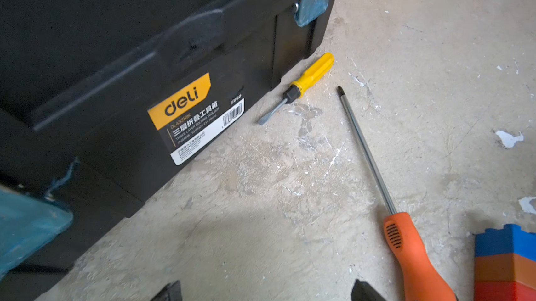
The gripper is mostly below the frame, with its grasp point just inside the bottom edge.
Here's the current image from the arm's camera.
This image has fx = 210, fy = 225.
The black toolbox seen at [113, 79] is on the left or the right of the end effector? Left.
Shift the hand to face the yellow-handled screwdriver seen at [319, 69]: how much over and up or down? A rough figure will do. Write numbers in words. Six centimetres to the right, eight centimetres up.
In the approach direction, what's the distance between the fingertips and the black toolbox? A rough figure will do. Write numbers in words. Four centimetres.
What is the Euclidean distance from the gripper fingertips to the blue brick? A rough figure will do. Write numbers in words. Nineteen centimetres.
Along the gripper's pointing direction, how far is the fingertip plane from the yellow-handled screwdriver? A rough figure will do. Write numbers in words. Twenty-one centimetres.
